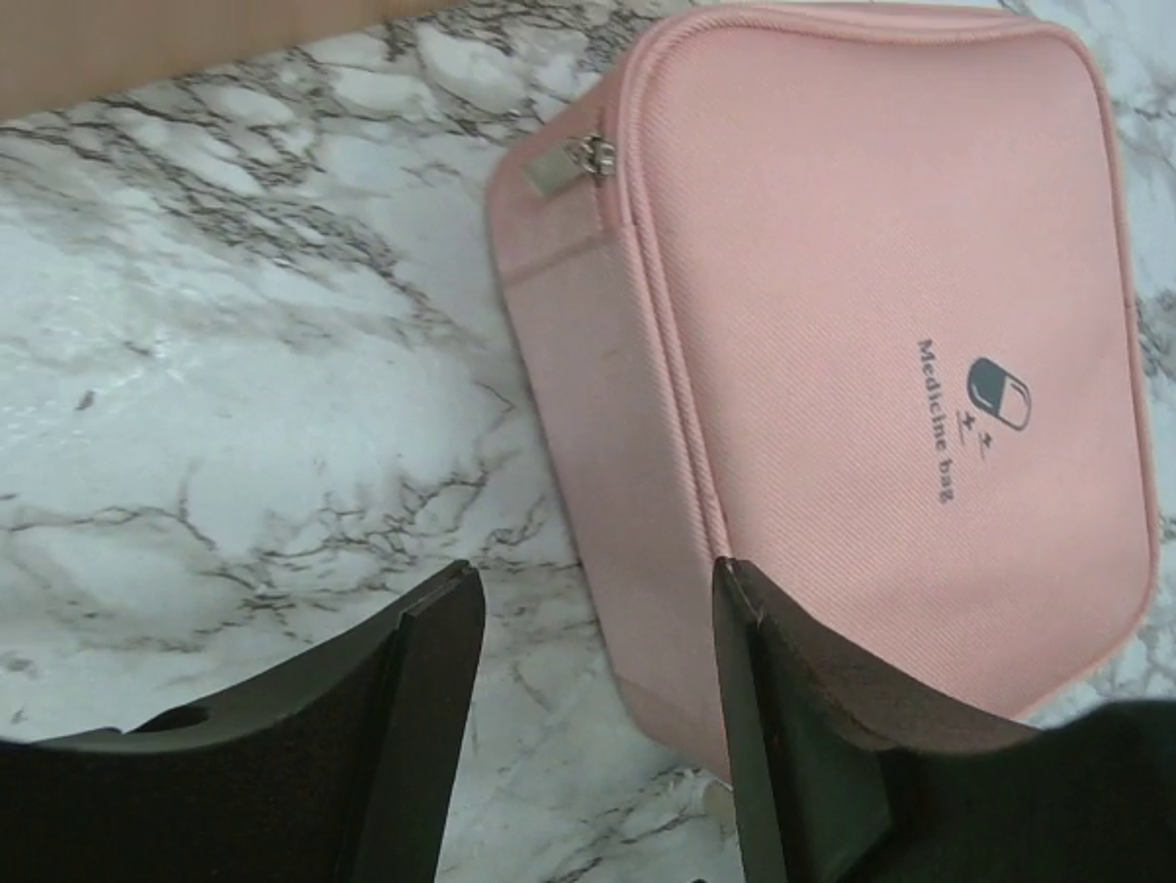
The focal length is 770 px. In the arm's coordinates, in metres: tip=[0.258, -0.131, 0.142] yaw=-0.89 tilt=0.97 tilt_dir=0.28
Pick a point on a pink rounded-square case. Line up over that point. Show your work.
Pink rounded-square case: pixel (814, 259)
Spot straight below the gripper: (416, 528)
Gap right in the picture ≈ 0.083 m
Gap up in the picture ≈ 0.078 m
Picture right, in the arm's axes = (cos(yaw), sin(yaw)) = (cos(-0.89), sin(-0.89)) = (0.629, -0.777)
Picture up, in the arm's axes = (-sin(yaw), cos(yaw)) = (0.777, 0.629)
Move = gap right * picture right + gap up * picture up = 0.083 * (0.629, -0.777) + 0.078 * (0.777, 0.629) = (0.113, -0.015) m
Target = tip + move = (0.258, -0.131) + (0.113, -0.015) = (0.371, -0.146) m
Distance to move = sqrt(0.113^2 + (-0.015)^2) = 0.114 m
Lined up before moving (within 0.02 m)? 0.114 >= 0.02, so no
